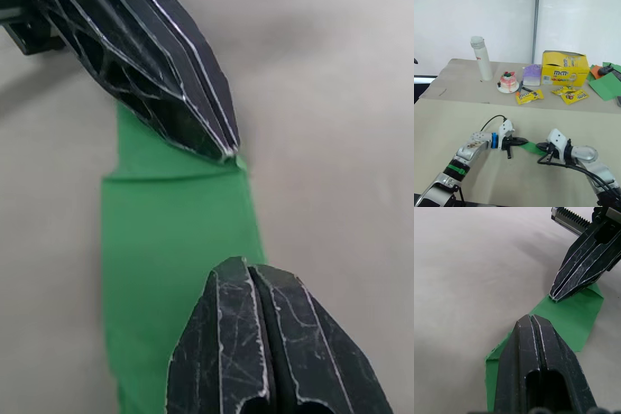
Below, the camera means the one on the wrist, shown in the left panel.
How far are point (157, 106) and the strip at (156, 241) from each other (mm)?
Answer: ~38 mm.
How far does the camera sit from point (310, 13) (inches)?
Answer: ~6.2 in.
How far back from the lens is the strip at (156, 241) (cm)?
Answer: ~10.9 cm.
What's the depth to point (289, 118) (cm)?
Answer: ~12.8 cm.
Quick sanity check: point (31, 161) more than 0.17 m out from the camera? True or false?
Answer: False.
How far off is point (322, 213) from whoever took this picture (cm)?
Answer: ~11.1 cm.
